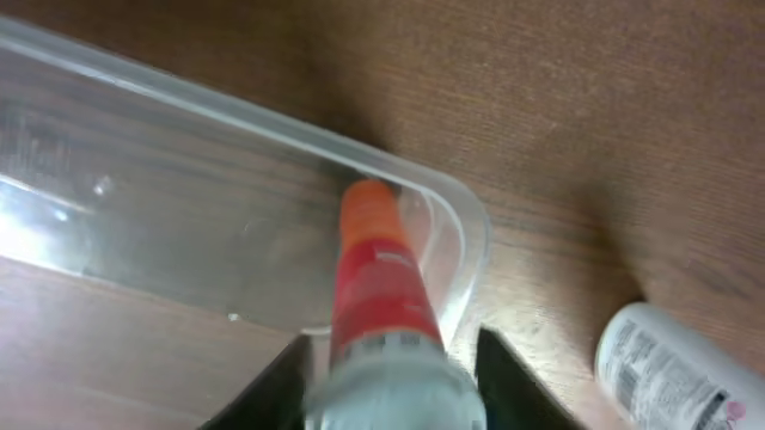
Ignoring sideways offset, the white bottle at (678, 386) is ahead of the fingertips along the gripper's pointing direction by 0.06 m.
For the fingers to line up with the white bottle at (678, 386), the hand should shift 0.14 m to the right.
Measured in the wrist cam image, the white bottle at (678, 386)'s vertical distance from the end effector's aim line is 0.07 m down.
